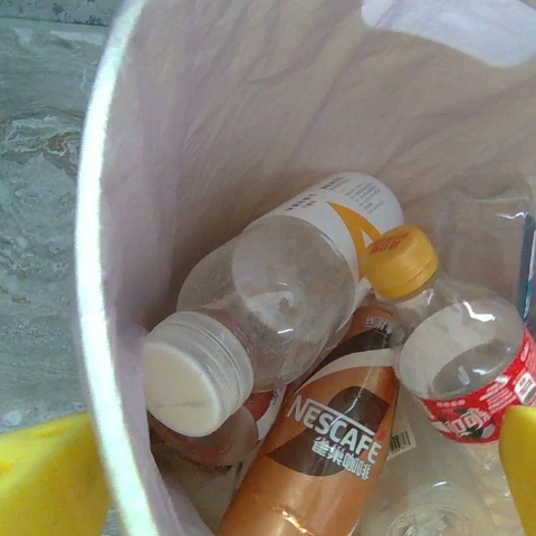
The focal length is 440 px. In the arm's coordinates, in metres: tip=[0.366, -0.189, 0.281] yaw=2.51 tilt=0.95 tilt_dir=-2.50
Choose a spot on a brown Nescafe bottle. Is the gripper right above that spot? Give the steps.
Brown Nescafe bottle: pixel (325, 448)
Where the gripper would land: (203, 454)
Error right in the image ~ 0.048 m
Error up in the image ~ 0.002 m
Image right, in the arm's axes = (cos(yaw), sin(yaw)) = (cos(2.51), sin(2.51)) = (-0.807, 0.590)
Image up, in the arm's axes = (-sin(yaw), cos(yaw)) = (-0.590, -0.807)
Move = error right * image right + error up * image up = 0.048 * (-0.807, 0.590) + 0.002 * (-0.590, -0.807) = (-0.040, 0.027) m
Goal = tip + move = (0.366, -0.189) + (-0.040, 0.027) = (0.326, -0.162) m
Length of the move = sqrt((-0.040)**2 + 0.027**2) = 0.048 m
Lined up (within 0.02 m)? 0.048 >= 0.02, so no
